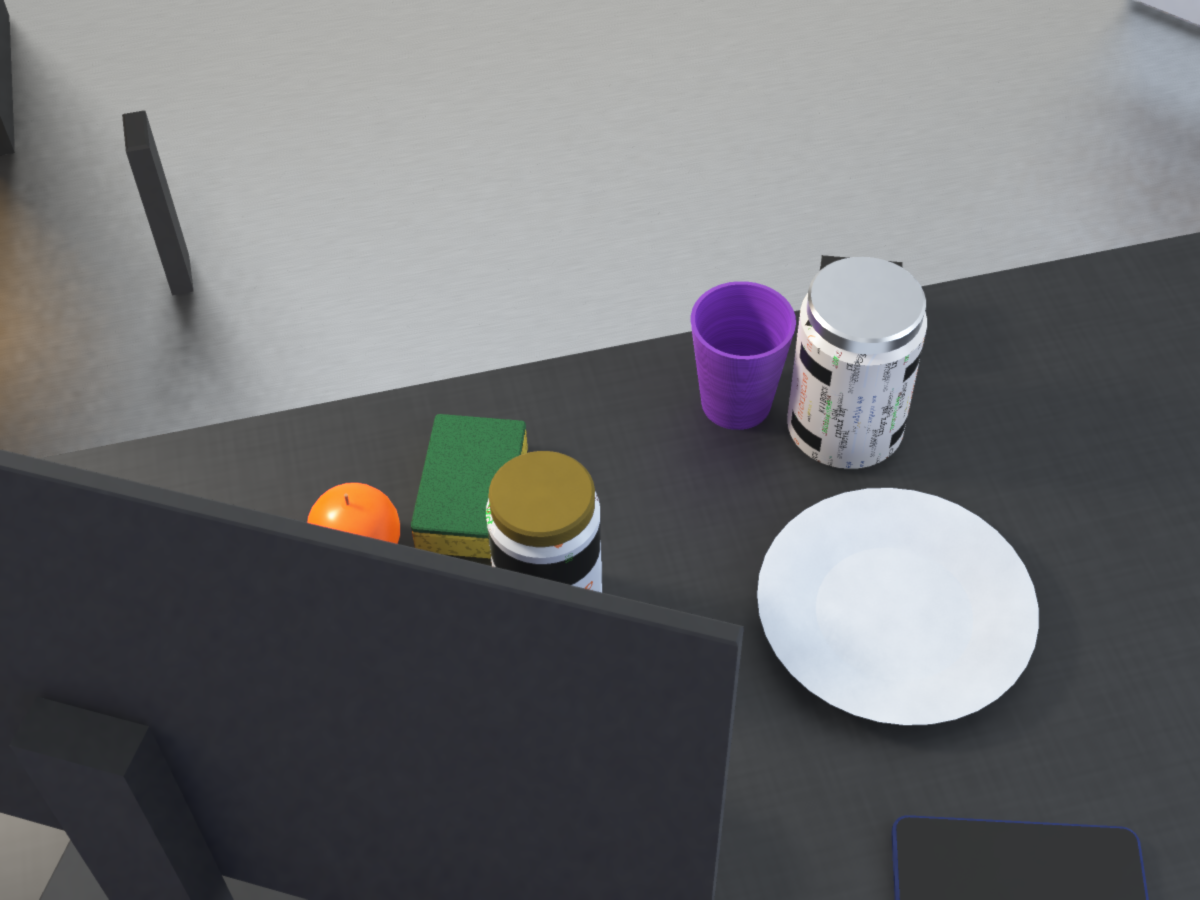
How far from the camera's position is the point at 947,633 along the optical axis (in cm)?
105.8

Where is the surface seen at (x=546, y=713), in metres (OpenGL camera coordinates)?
(-0.020, -0.097, -0.601)

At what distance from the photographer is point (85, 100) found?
2.695m

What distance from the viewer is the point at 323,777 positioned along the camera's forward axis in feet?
2.323

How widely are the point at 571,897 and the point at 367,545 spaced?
258mm

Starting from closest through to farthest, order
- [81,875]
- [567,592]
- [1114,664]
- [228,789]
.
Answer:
1. [567,592]
2. [228,789]
3. [81,875]
4. [1114,664]

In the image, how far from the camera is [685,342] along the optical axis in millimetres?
1221

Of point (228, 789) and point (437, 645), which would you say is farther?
point (228, 789)

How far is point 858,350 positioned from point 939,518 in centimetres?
13.9

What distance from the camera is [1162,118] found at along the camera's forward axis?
2633mm

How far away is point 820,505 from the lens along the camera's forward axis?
1104 millimetres

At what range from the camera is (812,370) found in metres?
1.081

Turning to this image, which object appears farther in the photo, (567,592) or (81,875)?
(81,875)

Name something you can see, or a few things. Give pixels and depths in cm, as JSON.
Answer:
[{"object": "cup", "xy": [740, 332], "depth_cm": 116.5}, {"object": "sponge", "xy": [462, 482], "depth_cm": 110.5}]

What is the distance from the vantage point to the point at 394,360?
233.8cm

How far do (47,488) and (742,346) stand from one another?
2.213 feet

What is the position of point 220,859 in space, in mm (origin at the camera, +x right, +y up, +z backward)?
(-194, -209, -830)

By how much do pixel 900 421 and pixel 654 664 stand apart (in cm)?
60.7
